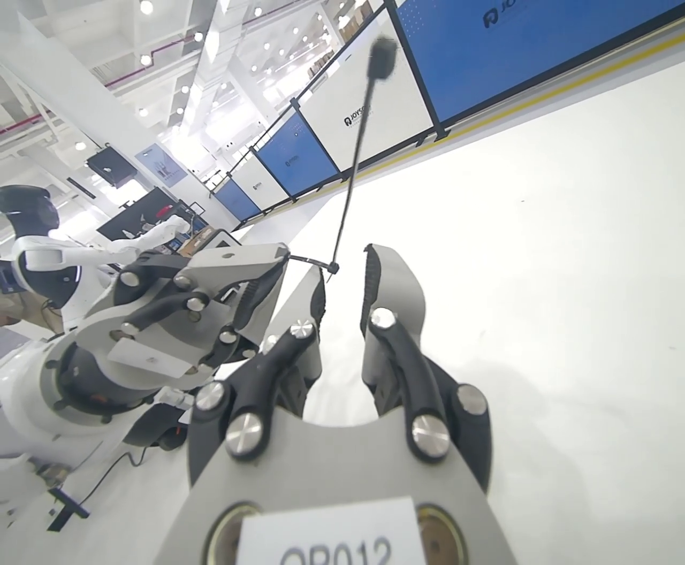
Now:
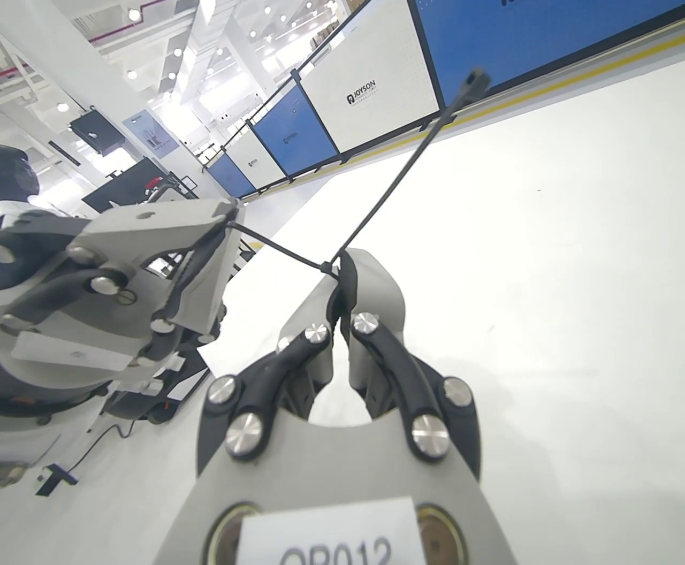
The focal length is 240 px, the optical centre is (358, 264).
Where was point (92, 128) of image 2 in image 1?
[107, 163]
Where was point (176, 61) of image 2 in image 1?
[183, 97]
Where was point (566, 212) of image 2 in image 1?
[559, 217]
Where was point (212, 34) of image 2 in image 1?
[216, 71]
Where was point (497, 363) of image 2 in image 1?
[501, 369]
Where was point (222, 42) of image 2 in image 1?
[226, 77]
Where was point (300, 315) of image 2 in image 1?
moved
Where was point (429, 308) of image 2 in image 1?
[432, 318]
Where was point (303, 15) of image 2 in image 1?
[300, 48]
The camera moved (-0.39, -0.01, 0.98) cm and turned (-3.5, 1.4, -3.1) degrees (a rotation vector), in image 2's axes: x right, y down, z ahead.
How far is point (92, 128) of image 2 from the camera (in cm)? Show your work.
Match in image 1: (107, 163)
Lens distortion: small
With the camera's turn undone = (107, 163) rotated by (3.5, -1.4, 3.1) degrees = (93, 128)
Disparity in x = 93 - 92 = 1 px, too small to triangulate
Depth by eye ~ 264.8 cm
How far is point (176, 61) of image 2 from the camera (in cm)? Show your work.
Match in image 1: (183, 97)
Lens distortion: small
With the camera's turn undone = (183, 97) rotated by (3.5, -1.4, 3.1) degrees = (175, 61)
Disparity in x = 175 - 176 = -1 px, too small to triangulate
Depth by eye ~ 403.0 cm
